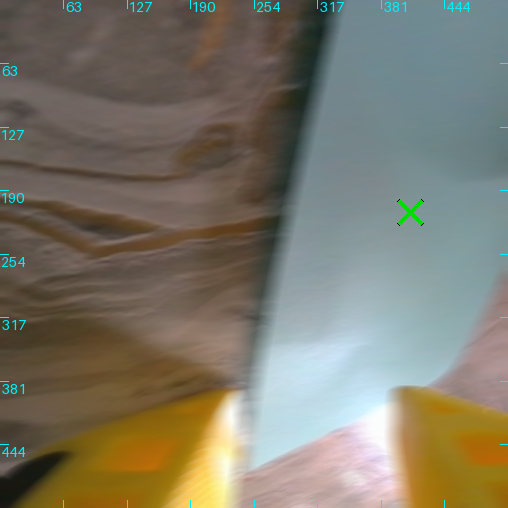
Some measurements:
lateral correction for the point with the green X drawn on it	right
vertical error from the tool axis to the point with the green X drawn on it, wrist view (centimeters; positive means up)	+4.0
